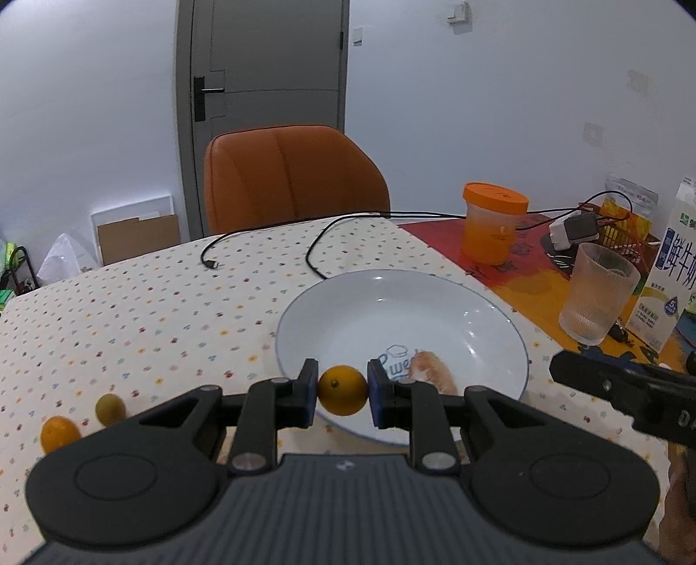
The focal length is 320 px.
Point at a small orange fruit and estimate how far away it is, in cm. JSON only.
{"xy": [342, 389], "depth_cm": 12.5}
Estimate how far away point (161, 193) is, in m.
1.391
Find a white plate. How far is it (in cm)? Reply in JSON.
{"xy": [353, 318], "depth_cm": 30.9}
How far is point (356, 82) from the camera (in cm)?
141.7
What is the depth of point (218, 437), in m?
0.081
